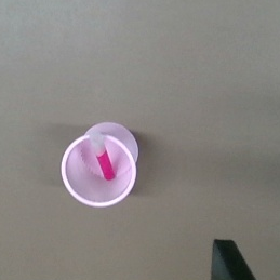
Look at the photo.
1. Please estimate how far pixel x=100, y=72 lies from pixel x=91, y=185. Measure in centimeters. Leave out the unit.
15.4
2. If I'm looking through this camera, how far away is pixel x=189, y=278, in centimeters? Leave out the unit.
63.4
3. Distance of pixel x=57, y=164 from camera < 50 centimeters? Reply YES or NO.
NO
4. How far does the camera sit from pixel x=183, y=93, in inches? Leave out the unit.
22.7
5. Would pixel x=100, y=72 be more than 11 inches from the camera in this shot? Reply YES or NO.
YES
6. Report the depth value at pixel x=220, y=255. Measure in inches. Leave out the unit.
5.7
